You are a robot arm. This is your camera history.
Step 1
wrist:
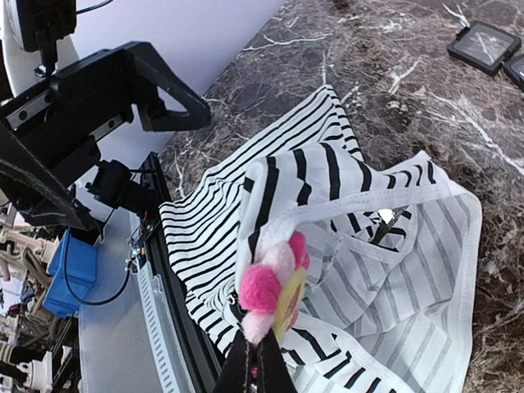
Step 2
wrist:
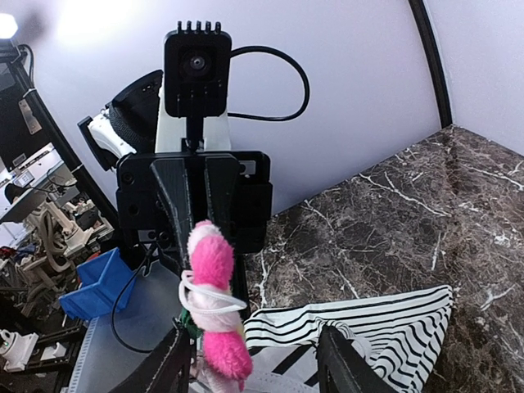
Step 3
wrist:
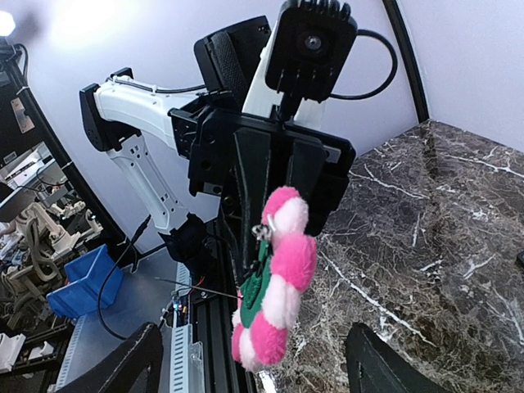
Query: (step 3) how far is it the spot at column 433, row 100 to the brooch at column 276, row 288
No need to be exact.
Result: 872 mm
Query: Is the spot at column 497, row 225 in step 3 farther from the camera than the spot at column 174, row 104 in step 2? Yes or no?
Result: yes
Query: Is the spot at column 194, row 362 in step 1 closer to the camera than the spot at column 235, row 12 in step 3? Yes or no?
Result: yes
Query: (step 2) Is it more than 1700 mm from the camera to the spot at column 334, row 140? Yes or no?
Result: no
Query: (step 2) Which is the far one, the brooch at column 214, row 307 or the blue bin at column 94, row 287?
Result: the blue bin
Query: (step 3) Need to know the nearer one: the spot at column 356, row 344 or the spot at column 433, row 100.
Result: the spot at column 356, row 344
